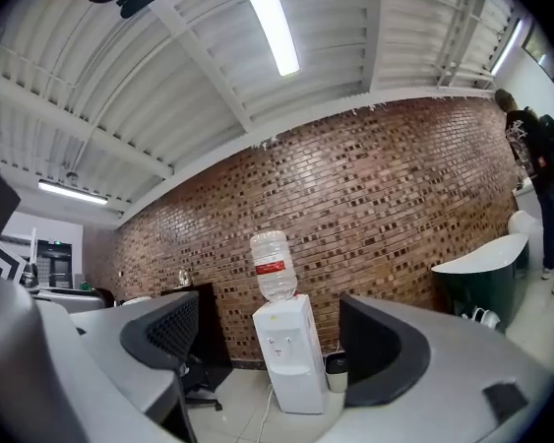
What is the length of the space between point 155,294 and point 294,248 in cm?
213.7

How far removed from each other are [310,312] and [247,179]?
1.384 meters

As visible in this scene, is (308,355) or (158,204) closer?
(308,355)

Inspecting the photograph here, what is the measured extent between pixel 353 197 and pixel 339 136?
2.300ft

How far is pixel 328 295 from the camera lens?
3.955 ft

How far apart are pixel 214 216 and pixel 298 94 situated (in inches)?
72.85

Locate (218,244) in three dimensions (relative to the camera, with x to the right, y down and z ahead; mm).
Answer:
(-629, 254, 1539)

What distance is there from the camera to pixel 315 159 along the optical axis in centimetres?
144.3

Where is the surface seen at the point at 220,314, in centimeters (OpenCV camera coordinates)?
(-59.3, 101.3, 139.8)

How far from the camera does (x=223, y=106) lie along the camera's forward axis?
4.744 feet

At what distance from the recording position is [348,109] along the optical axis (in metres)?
1.454

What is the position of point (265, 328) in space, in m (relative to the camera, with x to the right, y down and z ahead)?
(-0.059, 0.616, 0.753)

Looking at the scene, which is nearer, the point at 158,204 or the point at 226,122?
the point at 226,122

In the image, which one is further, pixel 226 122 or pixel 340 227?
pixel 226 122

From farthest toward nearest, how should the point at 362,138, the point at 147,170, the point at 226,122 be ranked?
the point at 147,170
the point at 226,122
the point at 362,138

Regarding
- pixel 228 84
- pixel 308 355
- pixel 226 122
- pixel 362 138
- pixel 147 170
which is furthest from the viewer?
pixel 147 170

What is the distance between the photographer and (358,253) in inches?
47.45

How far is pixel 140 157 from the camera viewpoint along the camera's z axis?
1.500 metres

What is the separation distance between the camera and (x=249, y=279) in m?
1.395

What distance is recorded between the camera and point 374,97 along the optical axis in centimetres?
140.6

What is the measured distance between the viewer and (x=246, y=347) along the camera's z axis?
1271 millimetres

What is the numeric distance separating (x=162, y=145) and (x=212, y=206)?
1.196m

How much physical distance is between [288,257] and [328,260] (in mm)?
525
